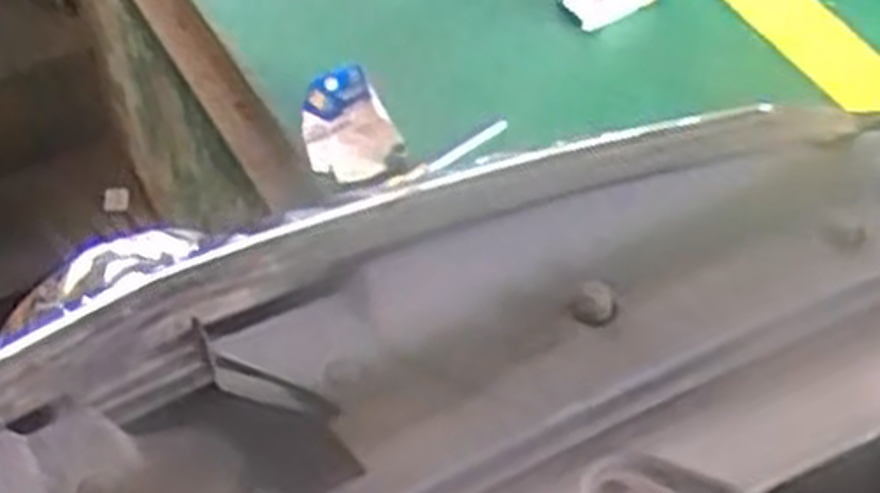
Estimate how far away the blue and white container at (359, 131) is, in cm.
180.6
